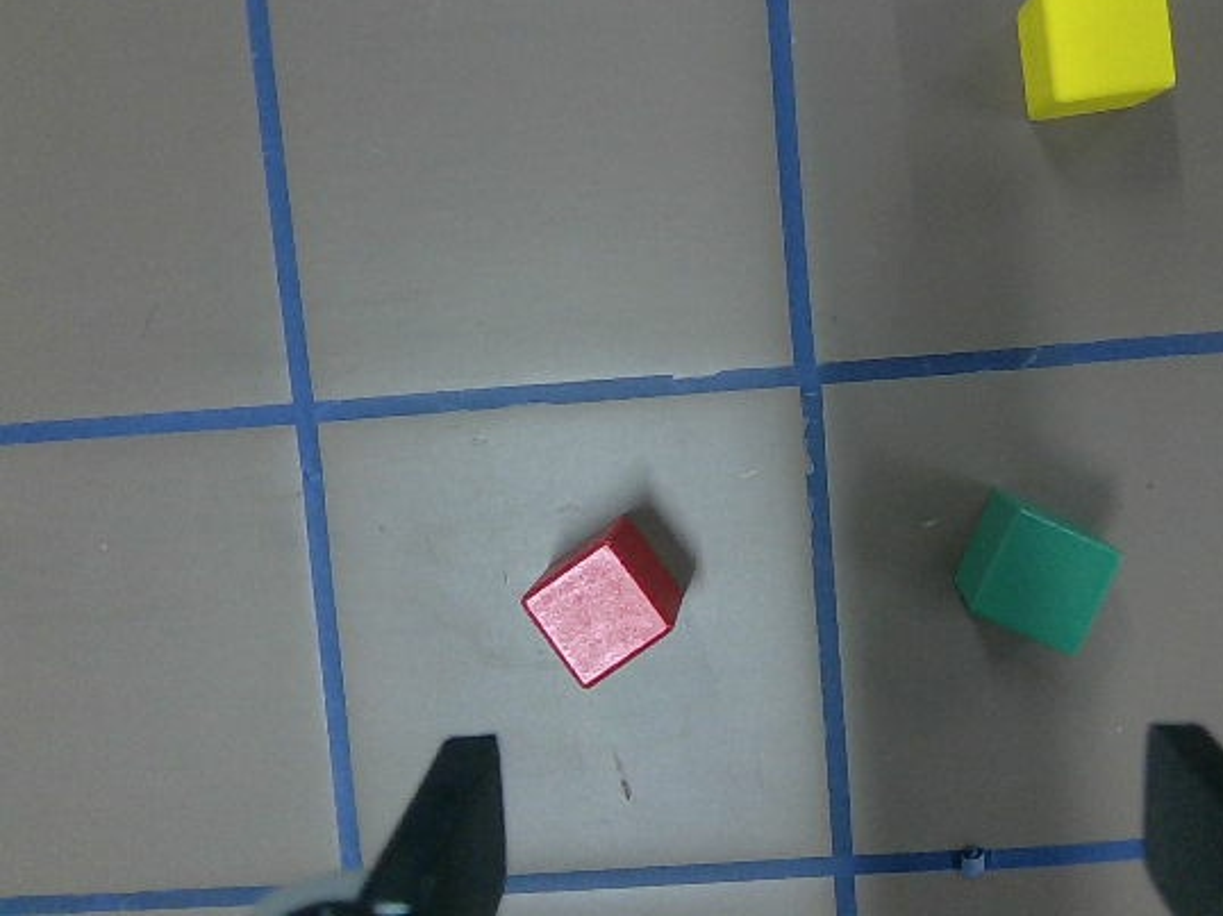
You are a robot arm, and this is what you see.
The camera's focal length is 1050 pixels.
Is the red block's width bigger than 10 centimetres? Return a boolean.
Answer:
False
